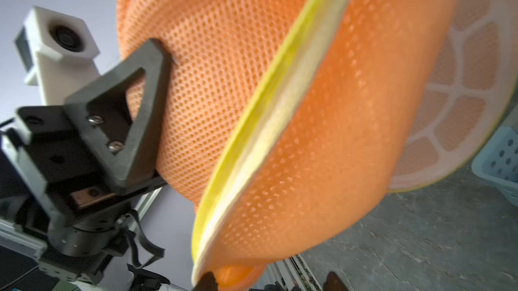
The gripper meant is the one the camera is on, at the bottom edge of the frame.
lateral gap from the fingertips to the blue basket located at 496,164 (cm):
27.1 to the right
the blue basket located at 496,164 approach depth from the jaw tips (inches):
6.5
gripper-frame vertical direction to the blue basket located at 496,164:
down
